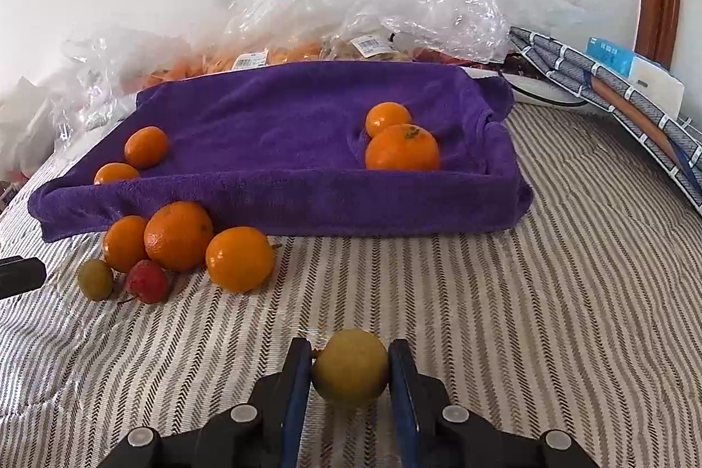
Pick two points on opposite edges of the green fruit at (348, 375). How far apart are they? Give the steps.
Actual size ≈ 2.7 cm
Edge pixels: (341, 403), (361, 329)
Apparent size = √((361 − 341)² + (403 − 329)²) = 77 px
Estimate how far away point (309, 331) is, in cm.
15.2
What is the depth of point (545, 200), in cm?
20.3
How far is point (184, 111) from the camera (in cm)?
30.8
